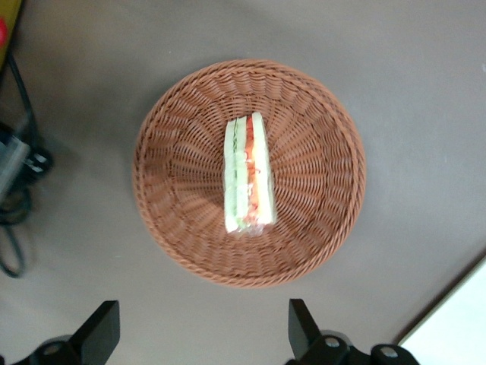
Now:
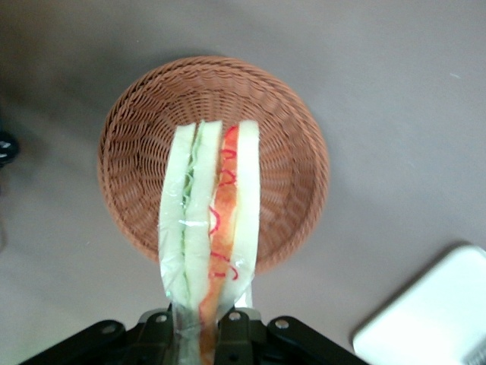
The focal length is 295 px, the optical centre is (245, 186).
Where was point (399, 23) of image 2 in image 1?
[424, 21]
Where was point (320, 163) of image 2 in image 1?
[356, 158]
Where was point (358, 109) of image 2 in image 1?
[388, 107]
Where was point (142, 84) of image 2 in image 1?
[178, 89]
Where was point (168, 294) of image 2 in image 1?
moved
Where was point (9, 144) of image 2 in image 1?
[45, 159]
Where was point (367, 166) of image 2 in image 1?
[400, 164]
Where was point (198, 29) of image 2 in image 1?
[228, 37]
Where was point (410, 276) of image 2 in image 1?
[452, 278]
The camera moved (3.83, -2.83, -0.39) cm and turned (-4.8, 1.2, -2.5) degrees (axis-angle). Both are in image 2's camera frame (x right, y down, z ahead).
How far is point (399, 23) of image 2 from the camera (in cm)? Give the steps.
Same point in image 1: (424, 21)
Lens distortion: small
Corrected for the turn = (424, 21) rotated by (4.8, -1.2, 2.5) degrees = (432, -2)
Shift in x = 432 − 399 = 33 px
Pixels from centre = 432 − 245 = 187 px
Depth = (focal length × move right − pixels from centre × move ahead) ÷ shift = (295 × 3.83 − 187 × (-0.39)) ÷ 33 = (1129.85 − (-72.93)) ÷ 33 = 1202.78 ÷ 33 = 36.4 cm
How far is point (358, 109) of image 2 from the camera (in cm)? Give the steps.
Same point in image 1: (388, 107)
Lens distortion: small
Corrected for the turn = (388, 107) rotated by (4.8, -1.2, 2.5) degrees = (388, 87)
Shift in x = 388 − 358 = 30 px
Pixels from centre = 388 − 245 = 143 px
Depth = (focal length × move right − pixels from centre × move ahead) ÷ shift = (295 × 3.83 − 143 × (-0.39)) ÷ 30 = (1129.85 − (-55.77)) ÷ 30 = 1185.62 ÷ 30 = 39.5 cm
